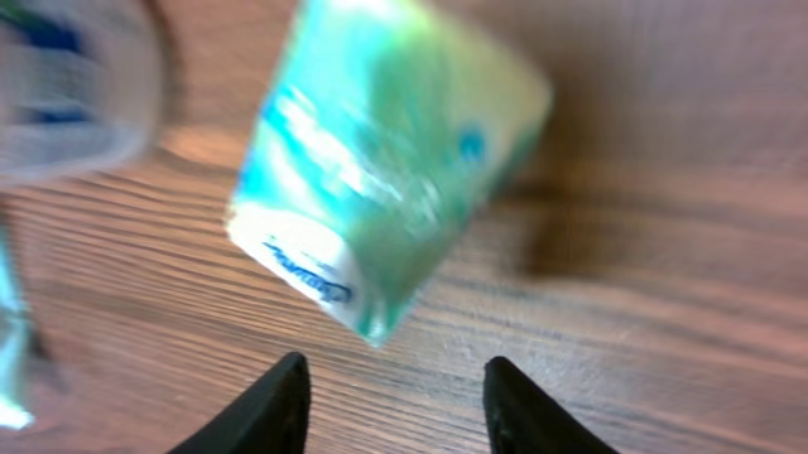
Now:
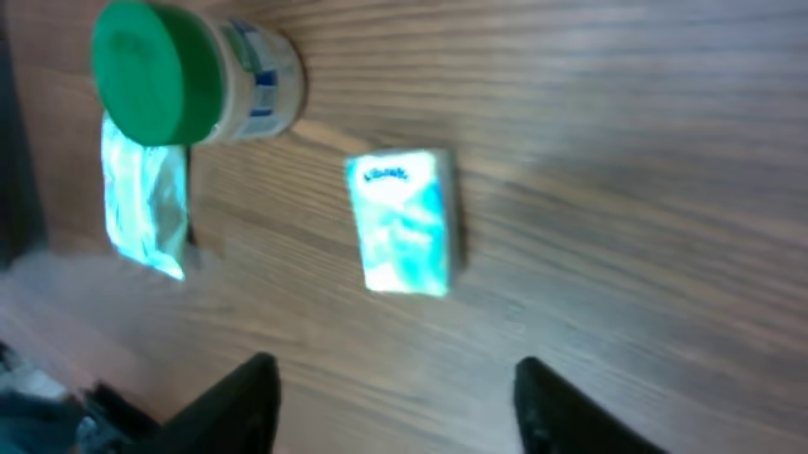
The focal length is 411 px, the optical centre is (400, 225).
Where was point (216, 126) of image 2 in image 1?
out of view
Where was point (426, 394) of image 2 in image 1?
out of view
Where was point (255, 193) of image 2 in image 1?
[126, 268]
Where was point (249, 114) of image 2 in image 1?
[23, 119]
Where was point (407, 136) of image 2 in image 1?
hidden
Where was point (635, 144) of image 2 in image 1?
out of view
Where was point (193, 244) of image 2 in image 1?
[45, 357]
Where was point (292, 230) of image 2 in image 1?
[199, 323]
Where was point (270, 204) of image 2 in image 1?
[155, 284]
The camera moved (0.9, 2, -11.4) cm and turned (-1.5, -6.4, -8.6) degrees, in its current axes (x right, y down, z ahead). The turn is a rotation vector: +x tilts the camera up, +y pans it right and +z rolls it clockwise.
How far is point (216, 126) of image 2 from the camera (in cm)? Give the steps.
Match in image 1: out of view, so can't triangulate
Estimated depth: about 20.1 cm
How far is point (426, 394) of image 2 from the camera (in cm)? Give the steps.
Match in image 1: out of view, so can't triangulate
Estimated depth: about 26.9 cm
